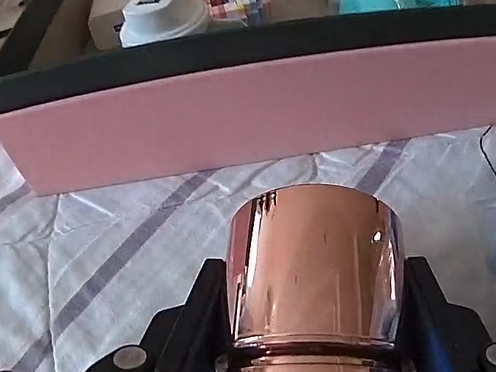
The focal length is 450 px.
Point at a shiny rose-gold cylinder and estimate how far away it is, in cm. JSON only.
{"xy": [317, 280], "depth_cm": 9.3}
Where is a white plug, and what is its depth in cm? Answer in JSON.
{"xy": [160, 9], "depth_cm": 15.3}
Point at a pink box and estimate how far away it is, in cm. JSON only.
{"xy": [321, 105], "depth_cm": 16.4}
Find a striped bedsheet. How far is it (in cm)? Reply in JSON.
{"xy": [27, 258], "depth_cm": 14.4}
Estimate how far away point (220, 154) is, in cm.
17.2
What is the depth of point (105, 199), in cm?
16.6
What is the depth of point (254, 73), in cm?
14.9
